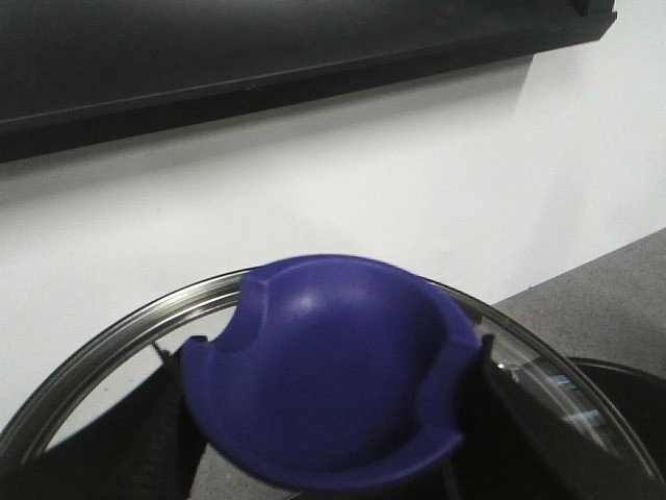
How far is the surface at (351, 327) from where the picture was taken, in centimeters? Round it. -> 12 cm
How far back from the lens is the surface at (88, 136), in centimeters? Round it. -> 28 cm
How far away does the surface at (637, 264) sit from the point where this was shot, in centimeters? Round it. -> 66 cm
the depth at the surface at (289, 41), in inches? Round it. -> 13 in
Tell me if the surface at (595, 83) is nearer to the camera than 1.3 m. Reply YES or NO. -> YES
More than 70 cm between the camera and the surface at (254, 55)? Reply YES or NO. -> NO
